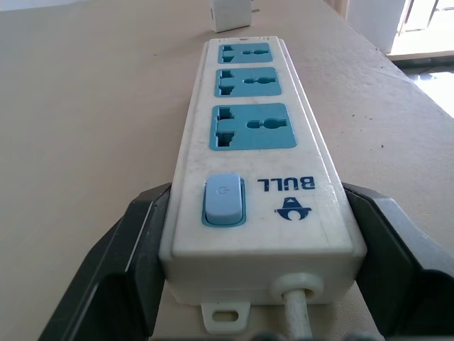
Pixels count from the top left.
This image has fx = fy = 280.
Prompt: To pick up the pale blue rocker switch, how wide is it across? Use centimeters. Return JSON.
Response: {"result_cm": 1.2}

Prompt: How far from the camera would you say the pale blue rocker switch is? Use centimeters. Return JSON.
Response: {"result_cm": 8.3}

